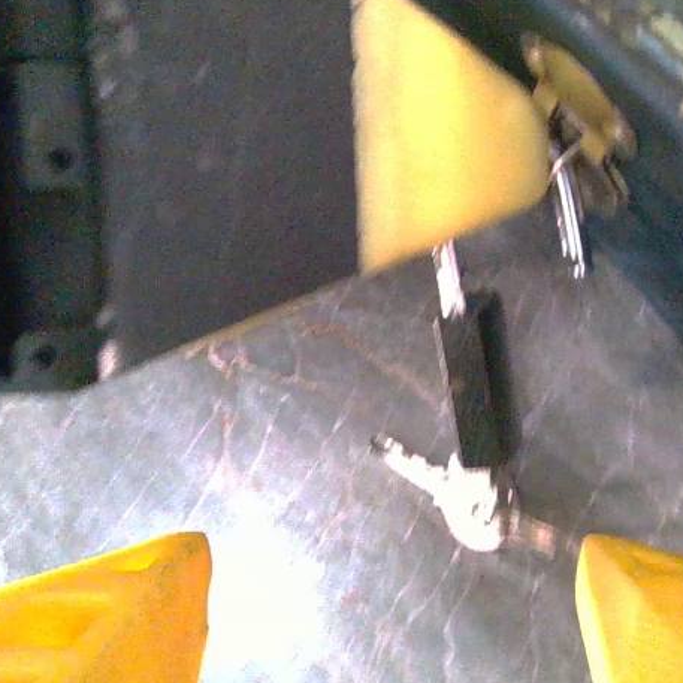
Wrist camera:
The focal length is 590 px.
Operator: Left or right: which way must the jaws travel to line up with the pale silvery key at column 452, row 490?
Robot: right
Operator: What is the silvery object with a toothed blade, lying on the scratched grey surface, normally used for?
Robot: It is normally used for opening and closing a lock.
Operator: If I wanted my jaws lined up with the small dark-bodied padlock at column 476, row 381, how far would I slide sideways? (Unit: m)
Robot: 0.014 right
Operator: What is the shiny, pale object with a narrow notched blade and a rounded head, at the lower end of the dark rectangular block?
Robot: It is a metal key.
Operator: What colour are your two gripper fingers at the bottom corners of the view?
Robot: They are yellow-orange.
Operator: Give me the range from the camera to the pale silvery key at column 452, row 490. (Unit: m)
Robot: 0.138
